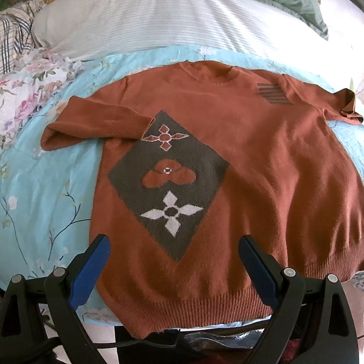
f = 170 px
Please tell me whether the point at (198, 248) or the dark diamond panel seen at (169, 185) is farther from the camera.
Answer:
The dark diamond panel seen at (169, 185)
Who's closer to the camera, the point at (117, 242) or the light-blue floral sheet seen at (38, 196)?
Answer:
The point at (117, 242)
The rust-orange knitted sweater seen at (262, 174) — depth? A rough figure will do.
Answer:
217 mm
Find the depth of the point at (206, 99). A rough figure will do.
Answer:
314 mm
Estimate how far the dark diamond panel seen at (169, 185) lies from the light-blue floral sheet seen at (38, 196) in the physical scene. A rough figure will do.
Answer:
223 mm
Can you tell me whether the point at (239, 117) or the point at (249, 208) is closer to the camera?
Answer:
The point at (249, 208)
what is distance of the point at (296, 109) to the camera
A rough figure will do.
Answer:
304 mm
Work out how far the point at (314, 183) is from the camera's viewpoint. A rough figure will do.
Answer:
204 mm
